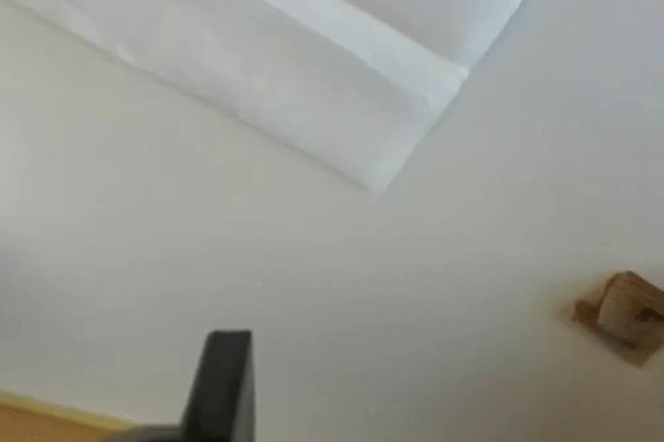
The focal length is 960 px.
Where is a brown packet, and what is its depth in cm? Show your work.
Location: (635, 316)
Opposite edges: (608, 345), (653, 285)
Size in pixels = sqrt((653 - 608)**2 + (345 - 285)**2) = 75 px
Real size ~ 4.0 cm
Distance = focal length * real size / size in pixels = 960 * 4.0 / 75 = 51.2 cm
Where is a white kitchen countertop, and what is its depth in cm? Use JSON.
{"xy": [197, 276], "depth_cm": 49.7}
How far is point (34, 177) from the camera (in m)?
0.472
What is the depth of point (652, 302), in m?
0.485
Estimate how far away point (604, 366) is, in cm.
51.6
